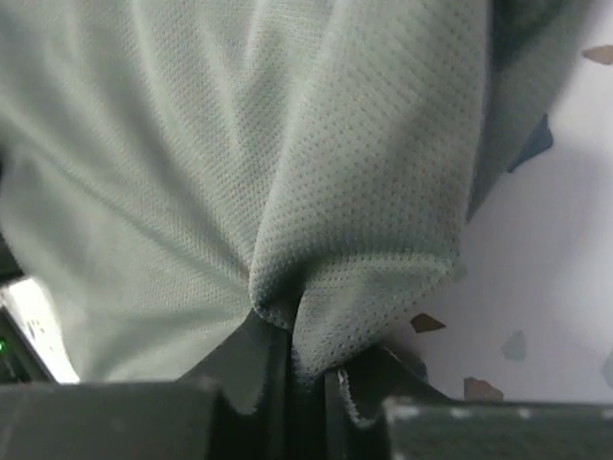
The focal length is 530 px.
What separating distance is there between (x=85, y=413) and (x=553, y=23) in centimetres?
8.7

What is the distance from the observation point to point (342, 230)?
0.314 feet

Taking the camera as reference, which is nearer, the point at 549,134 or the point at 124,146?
the point at 549,134

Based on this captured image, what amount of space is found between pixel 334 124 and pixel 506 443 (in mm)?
69

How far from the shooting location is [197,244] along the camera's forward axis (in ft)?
0.493

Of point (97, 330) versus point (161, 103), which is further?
point (97, 330)

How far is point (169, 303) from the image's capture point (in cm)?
16.4

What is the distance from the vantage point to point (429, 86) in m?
0.086

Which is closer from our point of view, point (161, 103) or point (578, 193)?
point (578, 193)

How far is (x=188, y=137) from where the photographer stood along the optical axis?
140 millimetres

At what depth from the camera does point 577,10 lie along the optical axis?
8.2 centimetres

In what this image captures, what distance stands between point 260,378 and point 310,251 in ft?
0.092

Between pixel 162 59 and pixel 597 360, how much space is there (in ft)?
0.402

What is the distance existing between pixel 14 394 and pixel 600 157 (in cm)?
9.0

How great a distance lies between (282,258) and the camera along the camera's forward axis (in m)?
0.102

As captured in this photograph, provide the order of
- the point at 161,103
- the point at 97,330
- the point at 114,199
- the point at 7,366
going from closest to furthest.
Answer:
1. the point at 161,103
2. the point at 114,199
3. the point at 97,330
4. the point at 7,366

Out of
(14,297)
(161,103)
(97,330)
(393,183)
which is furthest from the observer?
(14,297)

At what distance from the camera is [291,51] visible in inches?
4.48

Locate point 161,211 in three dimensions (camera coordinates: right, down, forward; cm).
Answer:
(-4.3, -0.6, 15.6)

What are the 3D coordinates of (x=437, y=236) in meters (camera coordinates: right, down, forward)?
(0.024, 0.001, 0.096)

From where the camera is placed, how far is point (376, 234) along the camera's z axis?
9.5cm

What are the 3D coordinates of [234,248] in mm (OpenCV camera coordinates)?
(-20, 5, 143)

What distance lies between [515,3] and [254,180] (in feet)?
0.226
